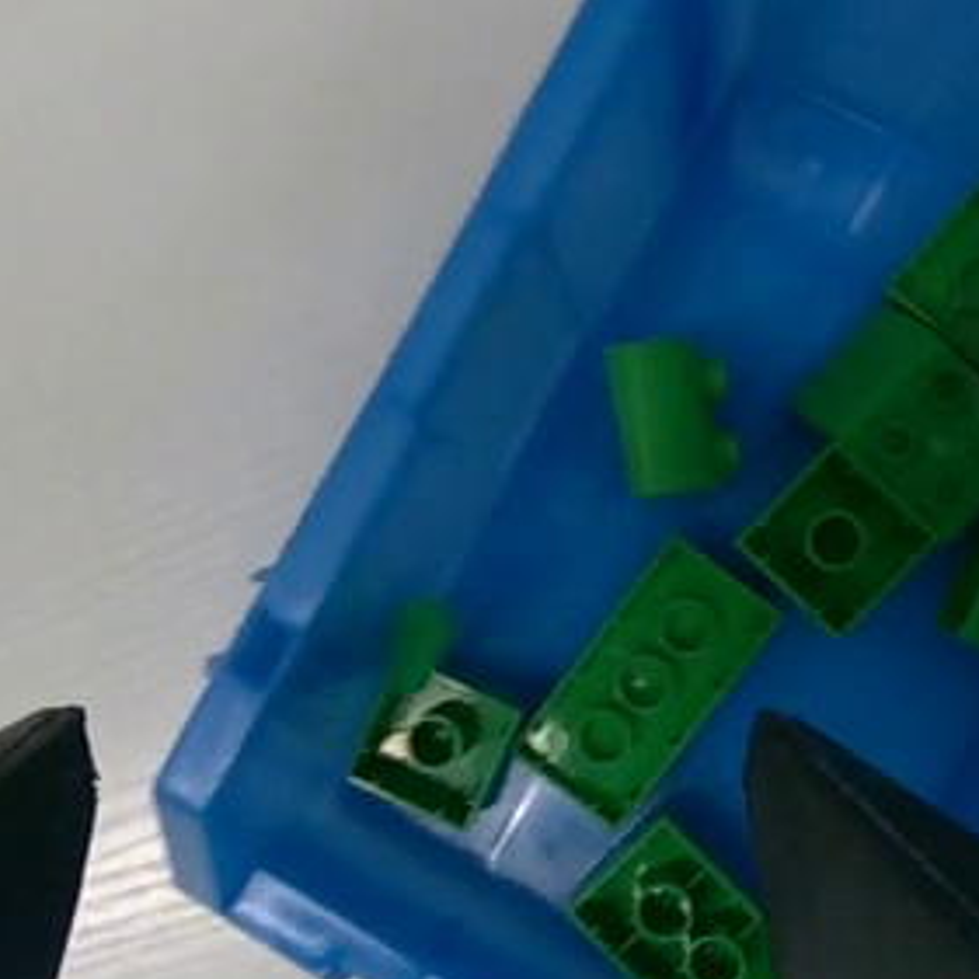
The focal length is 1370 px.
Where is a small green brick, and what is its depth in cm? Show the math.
Pixel: (834, 545)
Edges: (785, 494), (887, 590)
Apparent span = √((887 - 785)² + (590 - 494)²) = 140 px
Real span ≈ 3.1 cm
Distance = focal length × real span / apparent span = 1370 × 3.1 / 140 = 30.3 cm
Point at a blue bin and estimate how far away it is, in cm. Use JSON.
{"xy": [865, 8], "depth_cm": 26.7}
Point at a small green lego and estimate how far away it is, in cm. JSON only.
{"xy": [663, 911], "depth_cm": 31.0}
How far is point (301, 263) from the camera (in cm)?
34.4
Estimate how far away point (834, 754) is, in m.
0.128
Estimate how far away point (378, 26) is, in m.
0.341
